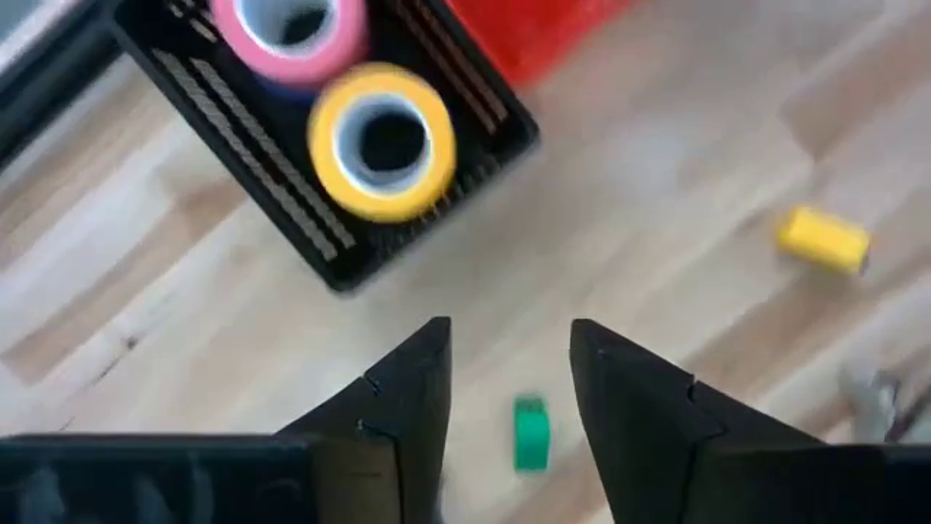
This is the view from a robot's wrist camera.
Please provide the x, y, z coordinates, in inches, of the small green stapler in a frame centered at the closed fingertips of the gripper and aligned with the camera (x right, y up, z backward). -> (0.9, -2.8, -5.6)
